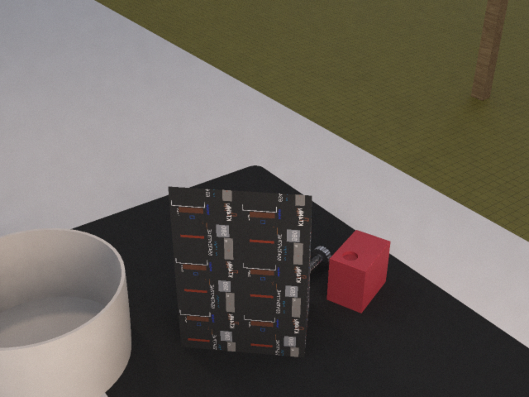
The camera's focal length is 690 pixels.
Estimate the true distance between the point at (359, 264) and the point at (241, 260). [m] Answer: 0.153 m
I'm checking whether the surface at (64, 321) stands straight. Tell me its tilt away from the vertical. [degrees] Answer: 90°
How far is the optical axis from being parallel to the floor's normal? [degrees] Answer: 58°
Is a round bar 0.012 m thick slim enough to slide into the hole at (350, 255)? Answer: yes
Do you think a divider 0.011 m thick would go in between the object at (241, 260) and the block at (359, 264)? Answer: yes
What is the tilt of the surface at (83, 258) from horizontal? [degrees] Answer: 89°
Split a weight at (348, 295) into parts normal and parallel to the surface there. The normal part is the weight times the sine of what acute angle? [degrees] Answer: 0°
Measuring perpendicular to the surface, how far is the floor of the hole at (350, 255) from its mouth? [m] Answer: 0.004 m
